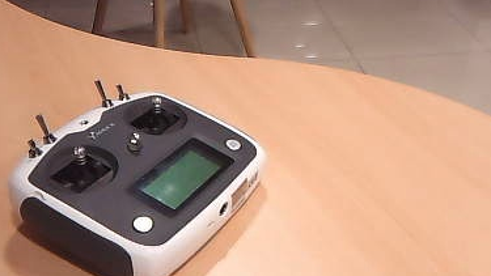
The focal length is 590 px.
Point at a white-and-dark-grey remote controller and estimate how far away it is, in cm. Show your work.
Pixel: (130, 186)
Endpoints: (43, 140), (219, 227)
Size in pixels = √((219 − 43)² + (227 − 140)²) = 196 px
True size ≈ 15.9 cm
Distance = focal length × true size ÷ size in pixels = 590 × 15.9 ÷ 196 = 47.9 cm
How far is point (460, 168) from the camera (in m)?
0.580
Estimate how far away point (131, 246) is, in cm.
41.4
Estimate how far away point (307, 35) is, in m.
2.616
